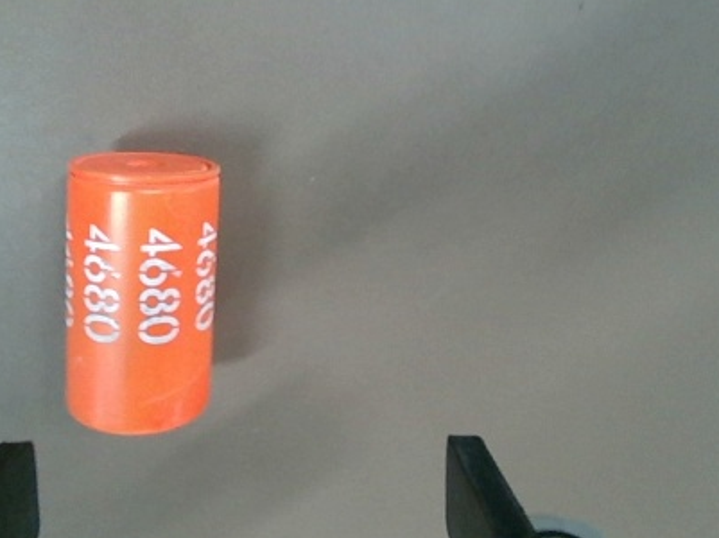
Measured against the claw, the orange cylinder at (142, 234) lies left.
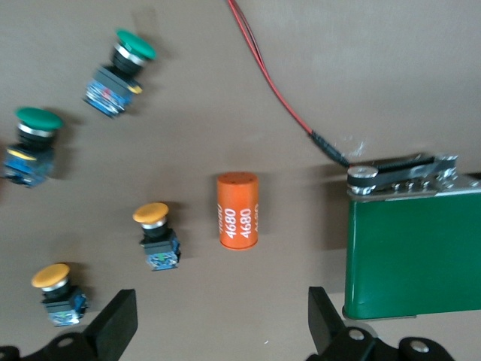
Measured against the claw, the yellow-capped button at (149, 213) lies left.
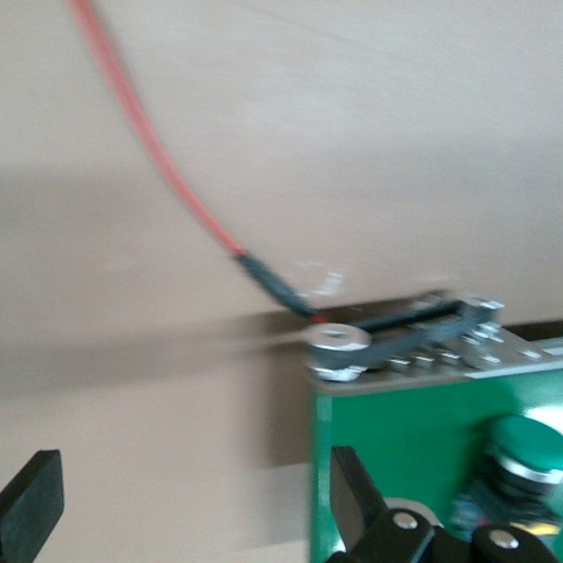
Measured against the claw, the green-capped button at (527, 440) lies right.
